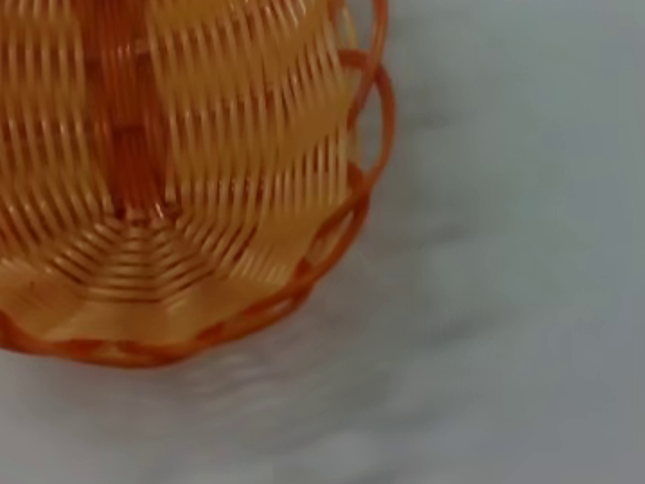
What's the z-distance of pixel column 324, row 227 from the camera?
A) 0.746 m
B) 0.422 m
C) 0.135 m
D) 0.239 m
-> D
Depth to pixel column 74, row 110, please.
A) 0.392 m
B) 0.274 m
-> B
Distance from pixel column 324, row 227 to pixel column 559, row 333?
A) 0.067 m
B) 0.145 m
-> A
